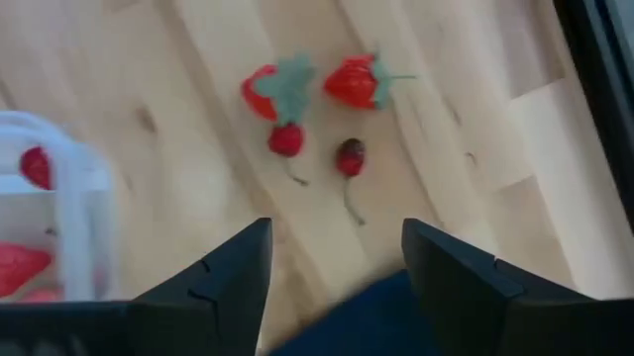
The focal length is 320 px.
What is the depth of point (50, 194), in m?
0.202
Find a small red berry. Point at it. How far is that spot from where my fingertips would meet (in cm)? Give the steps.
Where the fingertips would meet: pixel (347, 231), depth ~ 10.9 cm
Small red berry: pixel (287, 140), depth ~ 19.6 cm
Ahead = object depth - fingertip depth = 19.6 - 10.9 = 8.7 cm
Right of the fingertips ~ -2.7 cm
Down from the fingertips ~ -4.0 cm
Total distance = sqrt(ahead**2 + right**2 + down**2) = sqrt(8.7**2 + (-2.7)**2 + (-4.0)**2) = 9.9 cm
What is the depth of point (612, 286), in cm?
23.3
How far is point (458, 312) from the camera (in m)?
0.076
